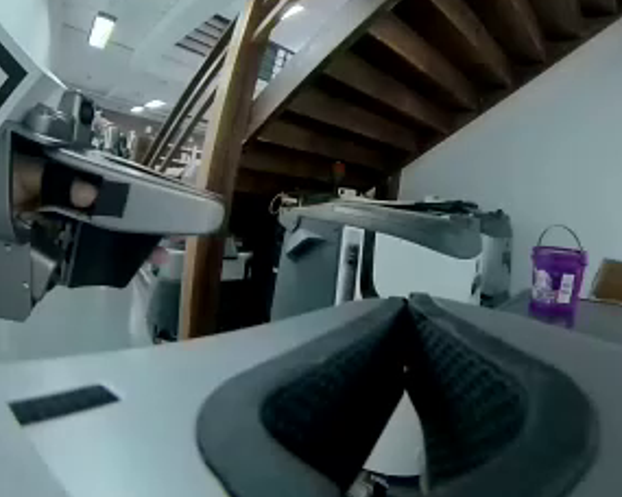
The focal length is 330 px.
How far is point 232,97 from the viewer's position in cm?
157.7

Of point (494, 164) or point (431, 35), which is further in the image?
point (494, 164)

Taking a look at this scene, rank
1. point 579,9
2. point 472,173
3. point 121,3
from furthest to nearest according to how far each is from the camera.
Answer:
point 121,3 > point 472,173 > point 579,9

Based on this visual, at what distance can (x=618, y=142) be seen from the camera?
4.104ft

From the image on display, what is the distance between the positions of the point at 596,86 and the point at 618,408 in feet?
7.17

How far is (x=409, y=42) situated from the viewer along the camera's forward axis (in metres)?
1.25

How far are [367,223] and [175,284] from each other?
4.671ft

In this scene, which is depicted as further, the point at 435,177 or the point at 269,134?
the point at 435,177

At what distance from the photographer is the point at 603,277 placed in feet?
3.55

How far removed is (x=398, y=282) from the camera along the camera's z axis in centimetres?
95.4

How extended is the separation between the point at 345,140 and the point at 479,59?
99.0cm

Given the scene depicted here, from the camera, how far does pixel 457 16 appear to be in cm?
108.3

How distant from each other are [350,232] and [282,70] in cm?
91.3

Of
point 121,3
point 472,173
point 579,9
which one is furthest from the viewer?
point 121,3

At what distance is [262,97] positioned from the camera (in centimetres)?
155.6

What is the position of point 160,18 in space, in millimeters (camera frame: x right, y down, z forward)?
(-1714, -2171, 2881)

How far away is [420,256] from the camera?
92.2cm

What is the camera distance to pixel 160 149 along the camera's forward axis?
258.2 cm

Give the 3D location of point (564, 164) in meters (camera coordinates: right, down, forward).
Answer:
(1.455, -0.410, 1.503)

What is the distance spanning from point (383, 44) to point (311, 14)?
1.34 m

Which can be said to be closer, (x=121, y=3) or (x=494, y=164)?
(x=494, y=164)

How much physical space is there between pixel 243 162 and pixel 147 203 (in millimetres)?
1816

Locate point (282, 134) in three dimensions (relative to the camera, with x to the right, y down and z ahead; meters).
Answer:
(-0.176, -0.614, 1.783)
